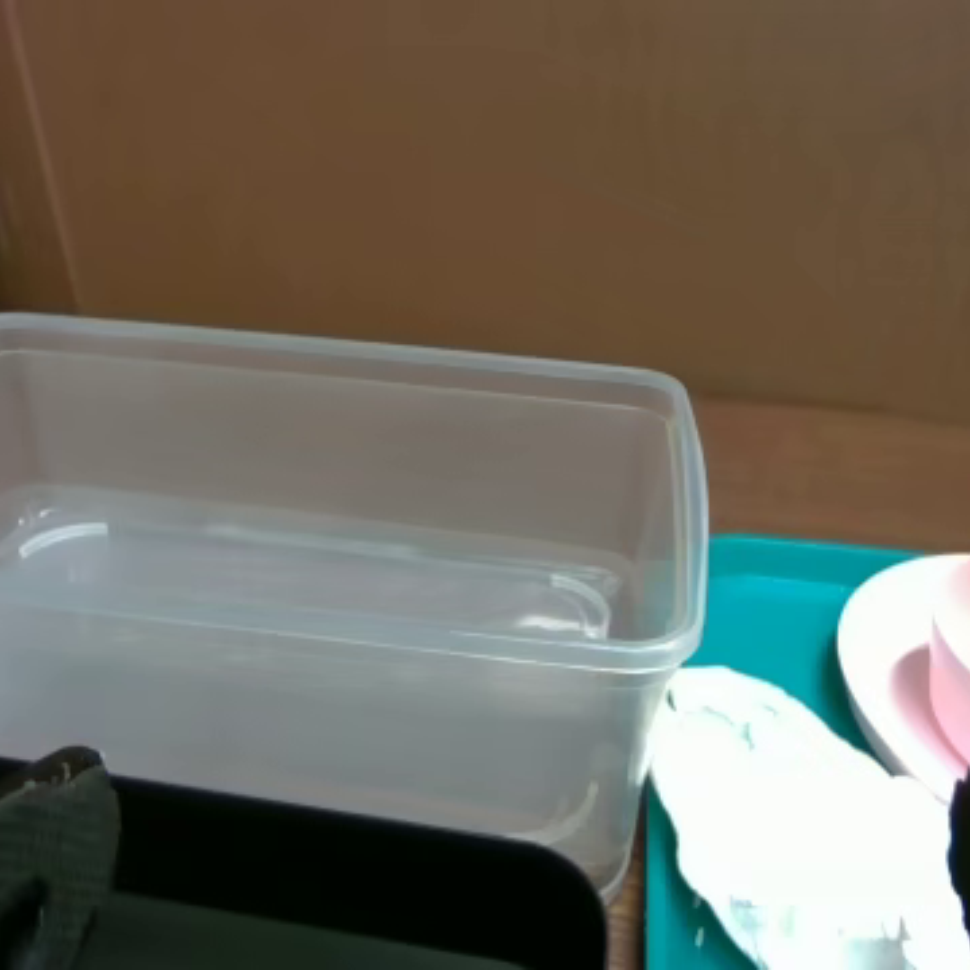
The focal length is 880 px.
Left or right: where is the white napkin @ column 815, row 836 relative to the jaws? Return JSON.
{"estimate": "right"}
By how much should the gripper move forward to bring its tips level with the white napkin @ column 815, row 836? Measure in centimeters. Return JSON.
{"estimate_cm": 12.0}
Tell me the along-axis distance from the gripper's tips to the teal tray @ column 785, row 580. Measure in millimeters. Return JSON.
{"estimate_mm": 287}
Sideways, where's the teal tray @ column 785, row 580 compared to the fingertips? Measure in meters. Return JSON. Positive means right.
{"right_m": 0.118}
